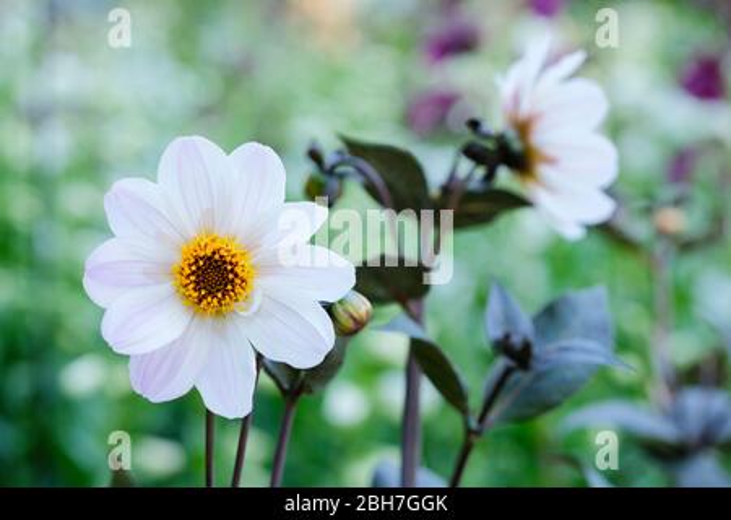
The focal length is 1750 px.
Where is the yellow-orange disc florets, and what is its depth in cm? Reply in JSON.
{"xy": [213, 273], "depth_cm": 50.6}
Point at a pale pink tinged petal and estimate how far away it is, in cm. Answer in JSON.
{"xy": [194, 181], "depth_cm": 50.2}
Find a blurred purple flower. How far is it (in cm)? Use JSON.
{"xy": [450, 39], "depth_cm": 137.8}
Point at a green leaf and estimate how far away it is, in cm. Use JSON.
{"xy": [561, 355], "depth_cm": 56.5}
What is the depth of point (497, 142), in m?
0.59
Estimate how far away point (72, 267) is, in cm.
120.8
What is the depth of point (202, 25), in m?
1.95
